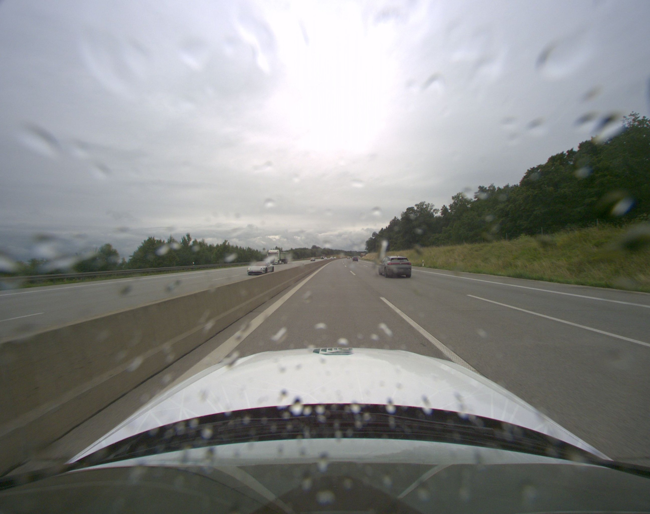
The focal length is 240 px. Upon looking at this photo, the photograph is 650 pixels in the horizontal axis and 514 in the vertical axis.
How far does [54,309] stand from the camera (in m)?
9.02

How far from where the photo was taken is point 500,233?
36.7 m

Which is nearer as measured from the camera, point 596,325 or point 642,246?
point 596,325

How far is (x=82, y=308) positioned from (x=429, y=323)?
12.3 meters

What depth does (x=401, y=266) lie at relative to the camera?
1569 centimetres

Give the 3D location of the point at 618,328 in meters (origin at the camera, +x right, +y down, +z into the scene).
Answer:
(5.86, 1.46, 4.93)

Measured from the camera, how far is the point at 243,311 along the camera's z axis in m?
6.43

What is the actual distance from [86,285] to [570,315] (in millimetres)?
25603

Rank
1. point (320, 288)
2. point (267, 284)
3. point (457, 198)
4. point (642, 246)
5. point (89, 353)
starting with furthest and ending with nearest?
point (457, 198)
point (642, 246)
point (320, 288)
point (267, 284)
point (89, 353)

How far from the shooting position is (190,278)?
22.8 metres

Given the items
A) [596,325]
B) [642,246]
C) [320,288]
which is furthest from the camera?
[642,246]

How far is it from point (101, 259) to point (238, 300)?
7757cm

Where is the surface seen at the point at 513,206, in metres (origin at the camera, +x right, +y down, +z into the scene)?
(26.51, -6.95, 34.99)

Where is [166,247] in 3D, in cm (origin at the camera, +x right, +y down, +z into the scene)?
(-2580, -121, 3856)

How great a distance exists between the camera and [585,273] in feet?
51.7

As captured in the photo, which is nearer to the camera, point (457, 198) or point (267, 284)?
point (267, 284)

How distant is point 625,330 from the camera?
4.79 metres

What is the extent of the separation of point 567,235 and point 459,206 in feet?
203

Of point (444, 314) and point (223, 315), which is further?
point (444, 314)

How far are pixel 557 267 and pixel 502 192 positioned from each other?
37591 mm

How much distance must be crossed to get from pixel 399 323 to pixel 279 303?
13.4 feet

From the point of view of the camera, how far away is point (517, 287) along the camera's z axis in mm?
11556

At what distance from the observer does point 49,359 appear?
216 cm
